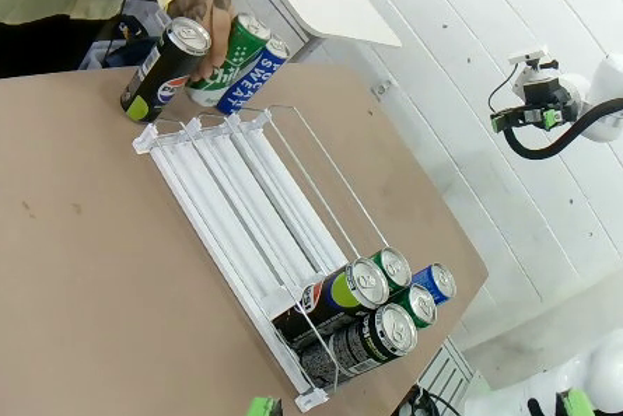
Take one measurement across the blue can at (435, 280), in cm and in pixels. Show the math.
Actual span: about 5.0 cm
Edges: (423, 269), (452, 296)
Span in pixels = sqrt((452 - 423)^2 + (296 - 269)^2) = 40 px
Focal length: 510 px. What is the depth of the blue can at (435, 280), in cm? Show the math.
Distance from the camera = focal length * actual span / span in pixels = 510 * 5.0 / 40 = 63.8 cm
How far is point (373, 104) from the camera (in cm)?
112.8
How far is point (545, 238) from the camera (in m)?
1.97
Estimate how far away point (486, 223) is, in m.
2.10
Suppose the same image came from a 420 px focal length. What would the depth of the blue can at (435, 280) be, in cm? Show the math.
Distance from the camera = focal length * actual span / span in pixels = 420 * 5.0 / 40 = 52.5 cm
